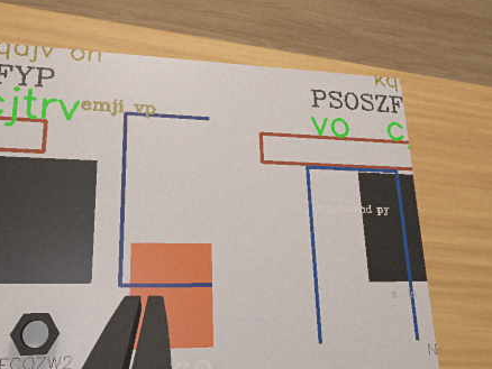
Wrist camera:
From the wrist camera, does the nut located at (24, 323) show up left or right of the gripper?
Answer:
Left.
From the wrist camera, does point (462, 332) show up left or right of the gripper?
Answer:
Right.
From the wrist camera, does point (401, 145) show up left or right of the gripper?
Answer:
Right.
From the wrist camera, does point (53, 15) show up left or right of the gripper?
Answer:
Left.
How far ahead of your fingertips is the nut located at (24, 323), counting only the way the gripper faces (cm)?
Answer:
5.1 centimetres.
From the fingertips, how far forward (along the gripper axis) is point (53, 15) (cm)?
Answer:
15.3 centimetres.
